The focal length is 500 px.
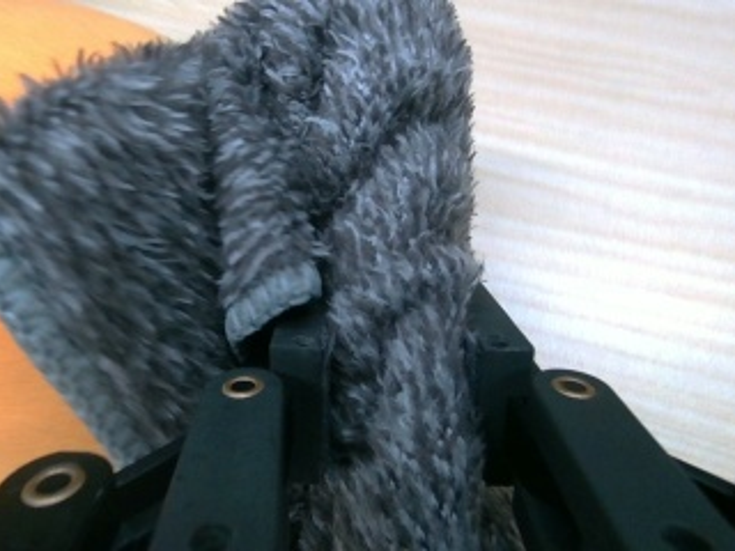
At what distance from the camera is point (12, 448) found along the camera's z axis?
0.141 m

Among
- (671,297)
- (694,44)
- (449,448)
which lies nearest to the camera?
(449,448)

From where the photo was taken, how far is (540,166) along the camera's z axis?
199 mm

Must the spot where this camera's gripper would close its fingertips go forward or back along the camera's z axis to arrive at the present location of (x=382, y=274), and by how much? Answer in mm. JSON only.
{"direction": "back", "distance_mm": 33}

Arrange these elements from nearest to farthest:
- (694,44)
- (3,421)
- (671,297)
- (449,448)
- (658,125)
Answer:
(449,448) → (3,421) → (671,297) → (658,125) → (694,44)

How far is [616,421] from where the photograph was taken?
0.065 metres

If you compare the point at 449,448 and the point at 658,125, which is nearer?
the point at 449,448

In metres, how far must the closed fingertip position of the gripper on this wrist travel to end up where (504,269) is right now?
0.081

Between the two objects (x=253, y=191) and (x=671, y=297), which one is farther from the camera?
(x=671, y=297)

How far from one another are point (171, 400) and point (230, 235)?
35 mm

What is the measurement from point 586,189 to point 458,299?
136 mm

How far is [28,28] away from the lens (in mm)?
239

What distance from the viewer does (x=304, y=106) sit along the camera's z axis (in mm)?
92

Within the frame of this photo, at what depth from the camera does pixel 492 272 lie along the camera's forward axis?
0.584 feet

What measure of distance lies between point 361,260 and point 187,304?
0.036m

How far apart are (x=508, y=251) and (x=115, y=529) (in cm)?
15.2

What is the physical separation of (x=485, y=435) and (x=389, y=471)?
0.054ft

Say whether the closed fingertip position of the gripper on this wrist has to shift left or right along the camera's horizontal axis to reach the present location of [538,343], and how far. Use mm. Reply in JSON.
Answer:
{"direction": "right", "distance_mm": 54}

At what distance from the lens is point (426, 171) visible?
87 mm

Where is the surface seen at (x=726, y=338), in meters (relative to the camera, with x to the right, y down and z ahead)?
(0.115, 0.020, 0.167)

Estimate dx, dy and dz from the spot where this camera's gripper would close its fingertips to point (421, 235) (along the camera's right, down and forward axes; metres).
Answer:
(0.007, -0.013, -0.029)

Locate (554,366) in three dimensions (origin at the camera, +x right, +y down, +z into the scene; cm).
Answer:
(5.9, 2.9, 16.3)

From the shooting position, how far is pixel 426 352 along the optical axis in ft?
0.251

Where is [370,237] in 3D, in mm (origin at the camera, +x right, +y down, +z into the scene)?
(0, -6, 82)

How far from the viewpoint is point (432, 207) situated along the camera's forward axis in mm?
86

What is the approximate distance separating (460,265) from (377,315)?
1.7 cm

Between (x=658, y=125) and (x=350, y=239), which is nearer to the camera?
(x=350, y=239)
